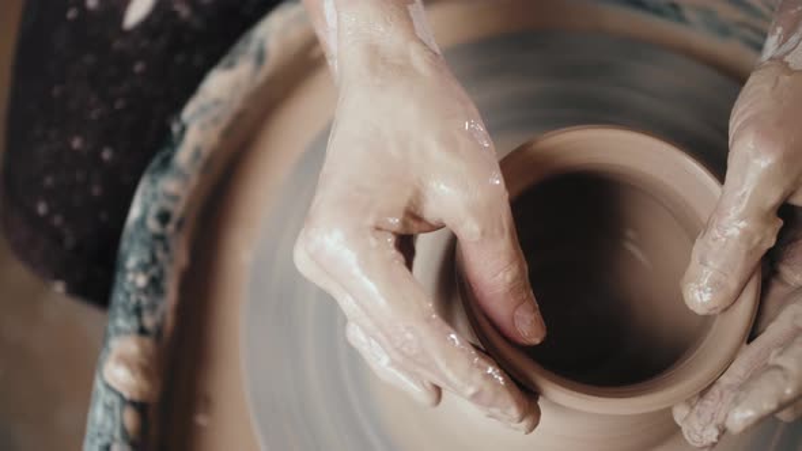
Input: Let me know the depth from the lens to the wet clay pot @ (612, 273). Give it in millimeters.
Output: 619 millimeters
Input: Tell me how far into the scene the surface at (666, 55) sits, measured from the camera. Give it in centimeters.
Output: 64.3 centimeters
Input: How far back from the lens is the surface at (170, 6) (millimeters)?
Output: 785 millimeters
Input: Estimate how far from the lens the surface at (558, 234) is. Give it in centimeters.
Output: 61.9 centimeters
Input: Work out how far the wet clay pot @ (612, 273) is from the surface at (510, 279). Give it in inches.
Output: 5.2 inches
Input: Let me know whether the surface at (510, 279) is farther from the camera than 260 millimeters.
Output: Yes
